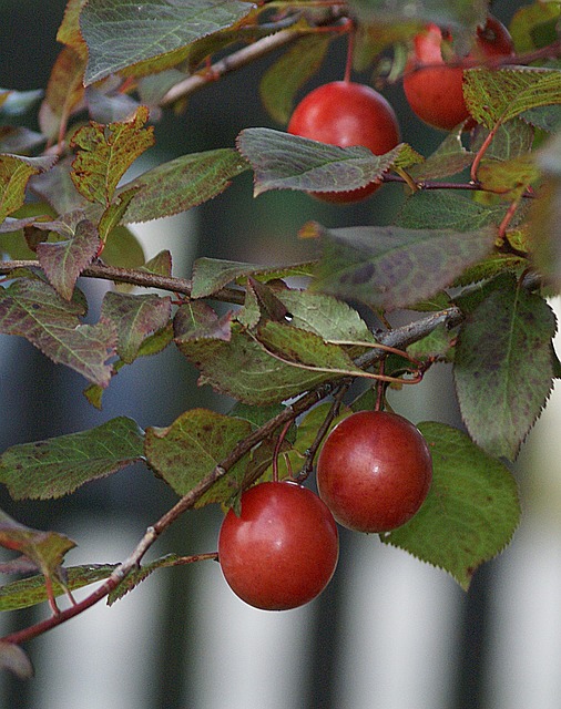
Grasp planning: width of the small unripe plum @ (278, 546)? Give it in m. Reply in plain English. 0.026 m, roughly.
More than 0.008 m wide: is that true of the serrated leaf @ (505, 367)? (yes/no) Yes.
Sanity check: how long is the serrated leaf @ (505, 367) really? Give it in m. Reply in plain English. Around 0.034 m long.
Find the depth of the serrated leaf @ (505, 367). Give it in m. Reply in plain English. About 0.271 m.
Please tell me the depth of the small unripe plum @ (278, 546) as seen from the camera. Give it in m. Reply in plain English. Somewhere near 0.281 m.
